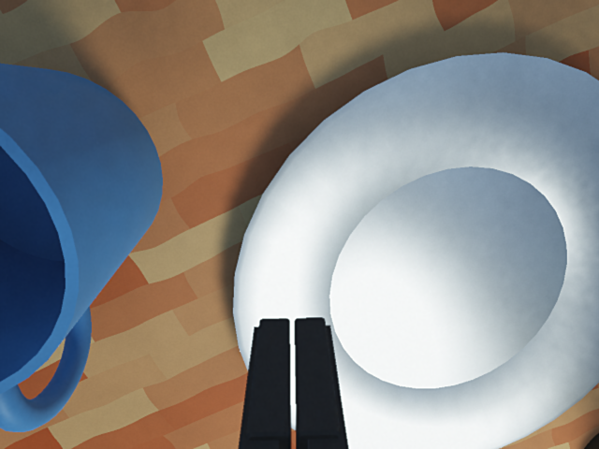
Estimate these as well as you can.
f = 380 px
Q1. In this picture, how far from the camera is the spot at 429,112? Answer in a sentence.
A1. It's about 16.8 centimetres away.

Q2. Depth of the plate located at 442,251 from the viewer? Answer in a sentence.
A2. The depth is 20.1 centimetres.

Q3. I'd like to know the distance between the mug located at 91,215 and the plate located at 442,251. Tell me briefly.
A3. ~16.7 centimetres

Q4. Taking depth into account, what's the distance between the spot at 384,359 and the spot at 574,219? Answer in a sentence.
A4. It comes to 12.9 centimetres.

